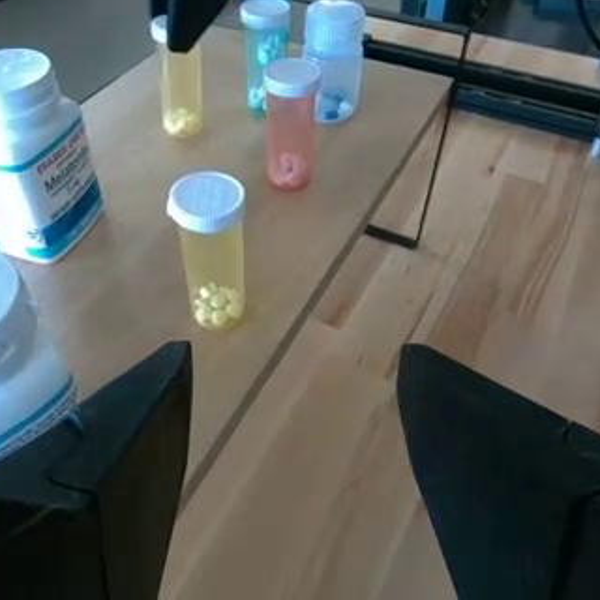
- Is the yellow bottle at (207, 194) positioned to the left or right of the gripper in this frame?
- Left.
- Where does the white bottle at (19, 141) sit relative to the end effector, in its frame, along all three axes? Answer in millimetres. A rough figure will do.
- Shift 101 millimeters to the left, 21 millimeters up and 142 millimeters forward.
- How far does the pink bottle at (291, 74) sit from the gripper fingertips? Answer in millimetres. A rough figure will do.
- Around 198 millimeters, I'd say.
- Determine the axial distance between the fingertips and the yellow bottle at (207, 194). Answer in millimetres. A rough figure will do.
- 114 millimeters or so.
